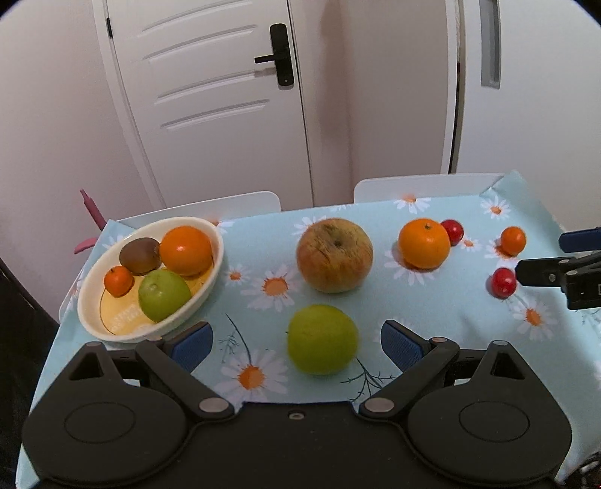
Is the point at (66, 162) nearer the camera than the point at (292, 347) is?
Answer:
Nope.
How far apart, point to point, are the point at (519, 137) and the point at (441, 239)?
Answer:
About 0.37 metres.
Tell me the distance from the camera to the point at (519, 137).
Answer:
Estimated at 0.38 metres.
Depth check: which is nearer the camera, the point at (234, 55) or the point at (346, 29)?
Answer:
The point at (346, 29).
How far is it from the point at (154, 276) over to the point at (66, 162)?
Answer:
I get 0.86 metres.
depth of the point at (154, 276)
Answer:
Looks like 0.24 metres.
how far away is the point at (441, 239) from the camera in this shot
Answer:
About 0.26 metres from the camera.
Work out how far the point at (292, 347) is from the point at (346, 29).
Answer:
They're about 1.07 metres apart.
